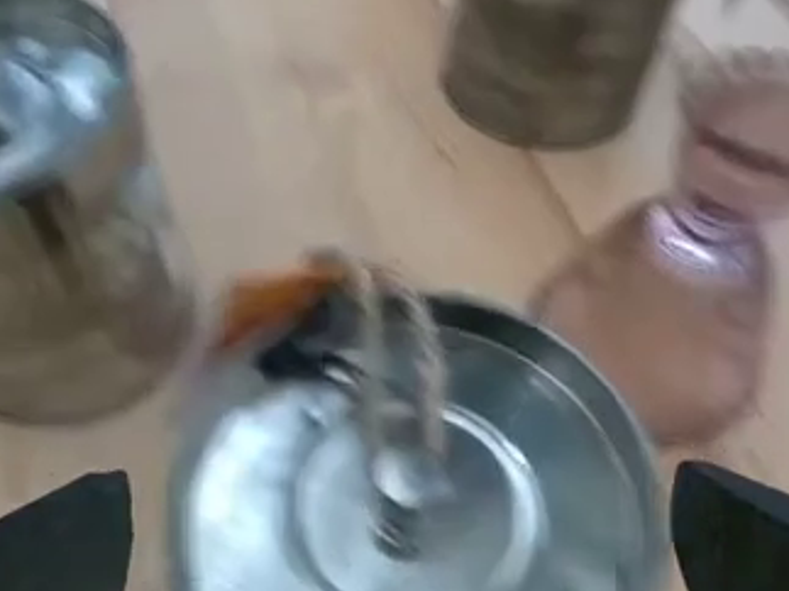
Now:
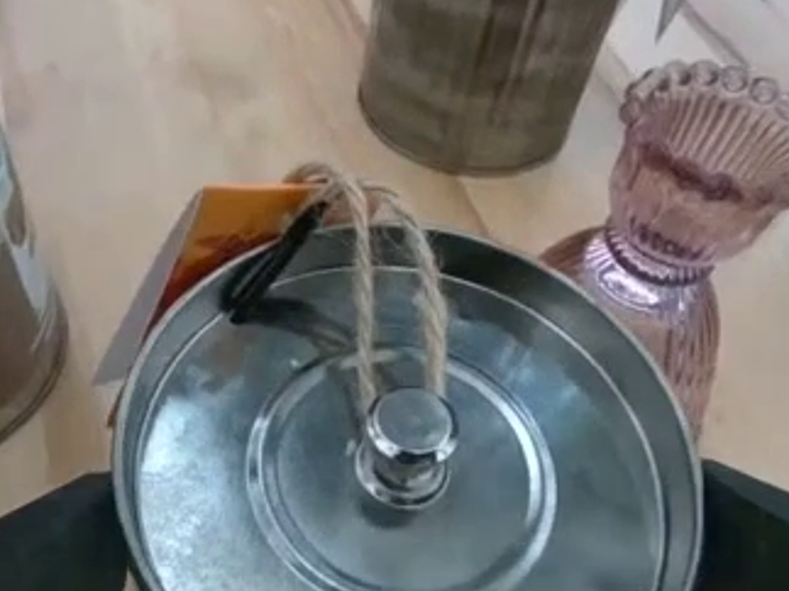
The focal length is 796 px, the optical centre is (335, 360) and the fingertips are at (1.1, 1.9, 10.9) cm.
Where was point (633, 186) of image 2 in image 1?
[688, 161]
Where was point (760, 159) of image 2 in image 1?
out of view
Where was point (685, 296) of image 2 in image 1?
[740, 256]
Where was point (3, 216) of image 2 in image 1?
[153, 206]
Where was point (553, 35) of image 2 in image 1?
[620, 19]
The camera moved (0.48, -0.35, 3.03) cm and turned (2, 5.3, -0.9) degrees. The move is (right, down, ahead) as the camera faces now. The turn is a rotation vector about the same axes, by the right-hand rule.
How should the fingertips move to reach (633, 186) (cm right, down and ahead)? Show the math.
In image 1: (688, 161)
Lens distortion: small
Without the rotation = (688, 161) rotated by (-2, -5.3, 0.9) degrees = (603, 202)
Shift in x = 603 − 633 = -30 px
Pixels from centre = 603 − 335 = 268 px
Depth = (focal length × move right − pixels from centre × move ahead) ÷ shift = (796 × 0.48 − 268 × 3.03) ÷ (-30) = (382.08 − 812.04) ÷ (-30) = -429.96 ÷ (-30) = 14.3 cm
Right of the camera = (x − centre x) × depth ÷ focal length = (633 − 335) × 14.3 ÷ 796 = 5.4 cm
Down from the camera = (y − centre y) × depth ÷ focal length = (186 − 360) × 14.3 ÷ 796 = -3.1 cm
Offset = (right, down, depth) − fingertips = (5.4, -3.1, 14.3) − (1.1, 1.9, 10.9) = (4.3, -5.0, 3.4) cm
Between the fingers? no
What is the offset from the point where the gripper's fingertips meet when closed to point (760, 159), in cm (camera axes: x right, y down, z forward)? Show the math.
In image 1: out of view, so can't triangulate
Depth by eye ≈ 14.6 cm
Right of the camera = (x − centre x) × depth ÷ focal length = (760 − 335) × 14.6 ÷ 796 = 7.8 cm
Down from the camera = (y − centre y) × depth ÷ focal length = (159 − 360) × 14.6 ÷ 796 = -3.7 cm
Offset = (right, down, depth) − fingertips = (7.8, -3.7, 14.6) − (1.1, 1.9, 10.9) = (6.7, -5.6, 3.7) cm
Between the fingers? no
